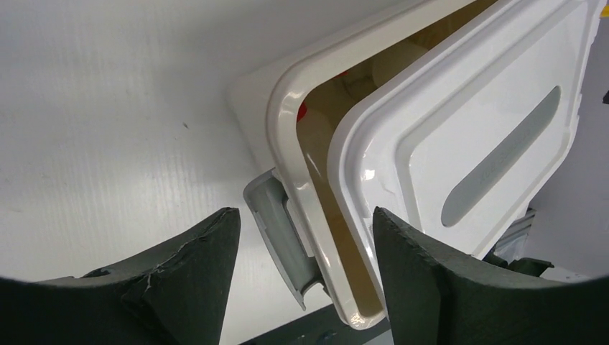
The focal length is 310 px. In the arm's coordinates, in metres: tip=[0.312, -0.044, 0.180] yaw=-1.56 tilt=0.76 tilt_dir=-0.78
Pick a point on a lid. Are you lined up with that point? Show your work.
Lid: at (451, 145)
Spot straight below the gripper: (268, 188)
Error right in the image ~ 0.104 m
Error up in the image ~ 0.021 m
Image right, in the arm's axes = (cos(yaw), sin(yaw)) = (cos(-1.56), sin(-1.56)) = (0.011, -1.000)
Image up, in the arm's axes = (-sin(yaw), cos(yaw)) = (1.000, 0.011)
Move = error right * image right + error up * image up = 0.104 * (0.011, -1.000) + 0.021 * (1.000, 0.011) = (0.022, -0.104) m
New position = tip + move = (0.312, -0.044) + (0.022, -0.104) = (0.334, -0.148) m
Length of the move = sqrt(0.022**2 + (-0.104)**2) = 0.106 m
Lined up (within 0.02 m)? 0.106 >= 0.02, so no
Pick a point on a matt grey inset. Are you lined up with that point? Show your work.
Matt grey inset: at (466, 194)
Spot straight below the gripper: (268, 188)
Error right in the image ~ 0.142 m
Error up in the image ~ -0.023 m
Image right, in the arm's axes = (cos(yaw), sin(yaw)) = (cos(-1.56), sin(-1.56)) = (0.011, -1.000)
Image up, in the arm's axes = (-sin(yaw), cos(yaw)) = (1.000, 0.011)
Move = error right * image right + error up * image up = 0.142 * (0.011, -1.000) + (-0.023) * (1.000, 0.011) = (-0.021, -0.142) m
New position = tip + move = (0.312, -0.044) + (-0.021, -0.142) = (0.291, -0.186) m
Length of the move = sqrt((-0.021)**2 + (-0.142)**2) = 0.144 m
Lined up (within 0.02 m)? 0.144 >= 0.02, so no
